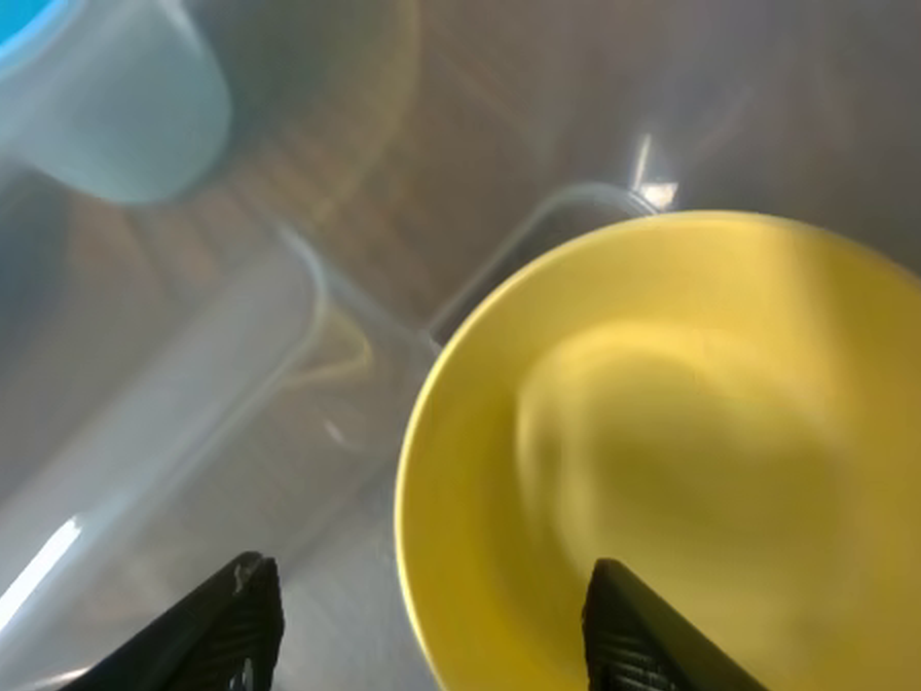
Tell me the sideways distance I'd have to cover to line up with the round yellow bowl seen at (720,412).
7.2 centimeters to the right.
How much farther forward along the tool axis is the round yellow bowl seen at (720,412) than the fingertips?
7.3 centimeters.
